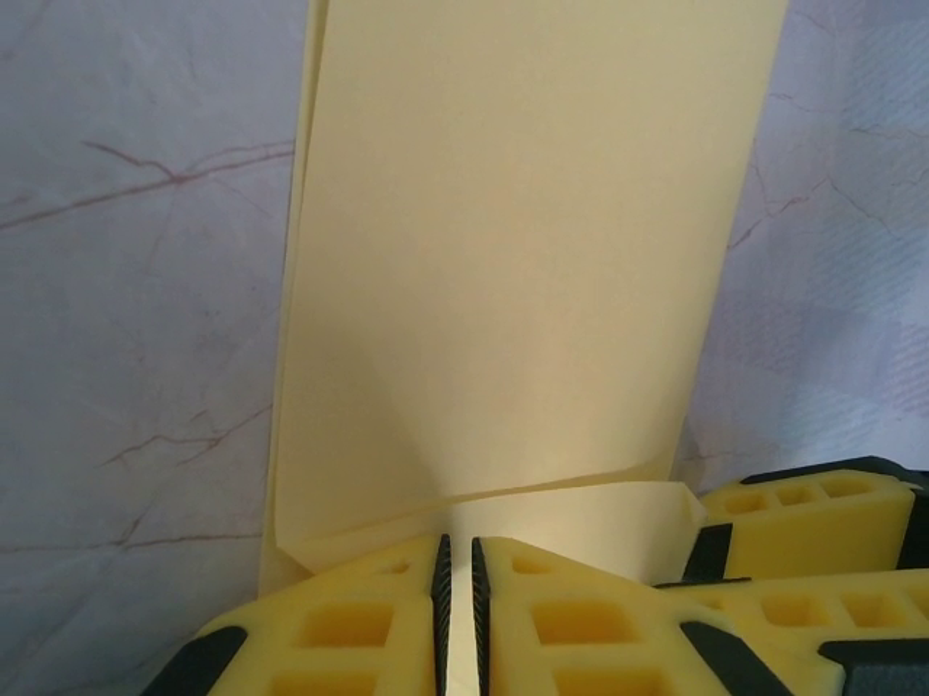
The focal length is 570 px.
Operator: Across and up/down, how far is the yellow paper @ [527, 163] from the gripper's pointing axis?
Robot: Right 1.0 cm, then up 6.0 cm
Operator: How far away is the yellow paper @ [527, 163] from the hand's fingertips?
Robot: Approximately 6.4 cm
